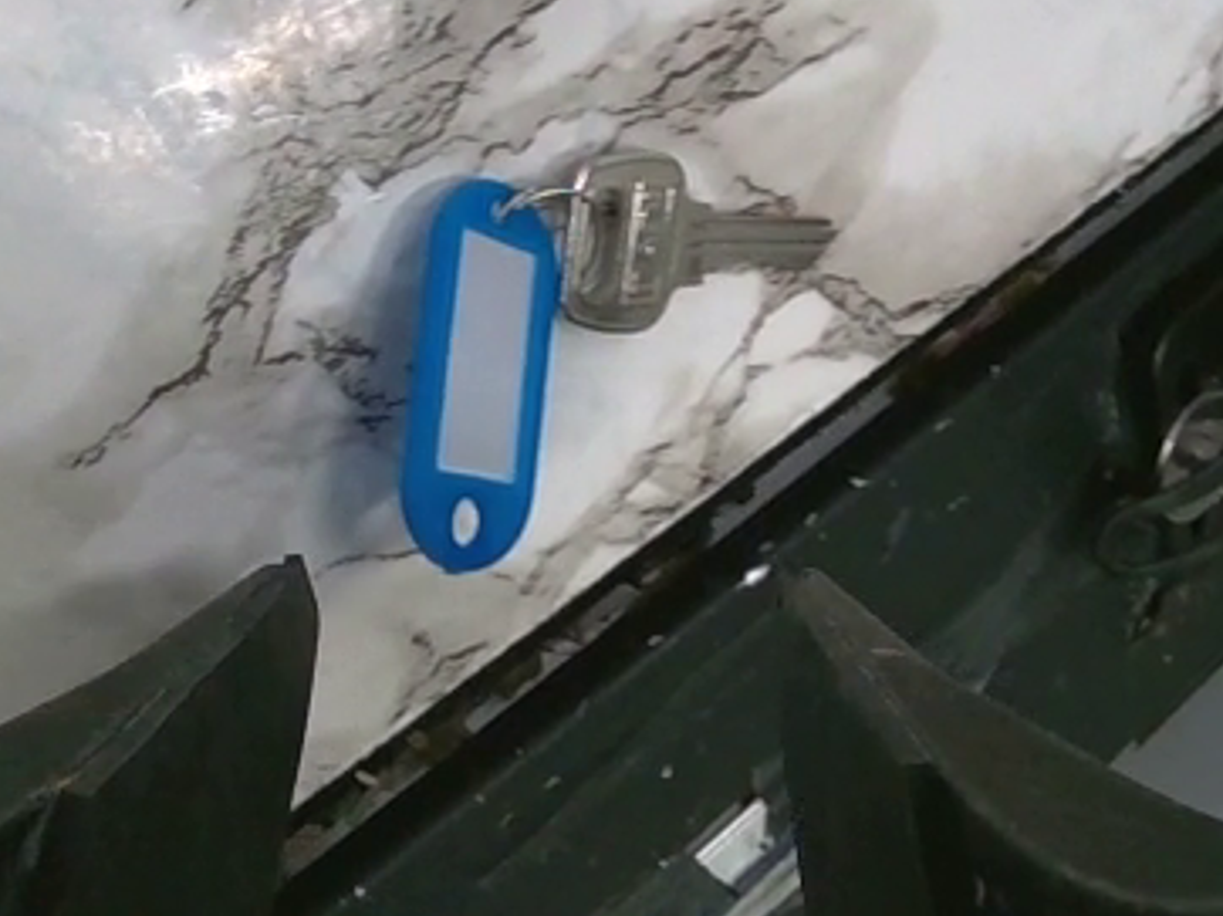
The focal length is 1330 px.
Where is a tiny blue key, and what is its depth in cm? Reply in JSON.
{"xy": [478, 383], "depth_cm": 16.5}
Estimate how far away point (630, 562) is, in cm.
20.9
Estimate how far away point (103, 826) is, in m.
0.087
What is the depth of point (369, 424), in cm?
17.0
